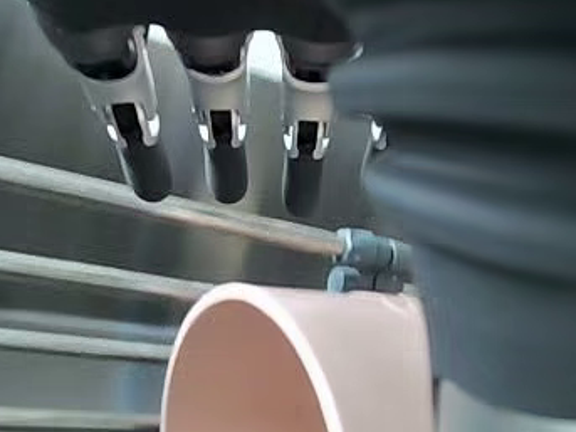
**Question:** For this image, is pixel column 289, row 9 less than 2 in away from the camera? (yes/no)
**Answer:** no

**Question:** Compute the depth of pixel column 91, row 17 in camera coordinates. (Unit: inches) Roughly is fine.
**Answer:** 4 in

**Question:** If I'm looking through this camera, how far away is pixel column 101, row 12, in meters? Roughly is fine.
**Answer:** 0.10 m

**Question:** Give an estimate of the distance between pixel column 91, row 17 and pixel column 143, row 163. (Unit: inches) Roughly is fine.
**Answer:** 3 in

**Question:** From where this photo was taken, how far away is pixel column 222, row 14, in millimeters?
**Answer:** 95 mm

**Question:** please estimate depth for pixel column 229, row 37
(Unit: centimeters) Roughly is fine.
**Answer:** 13 cm

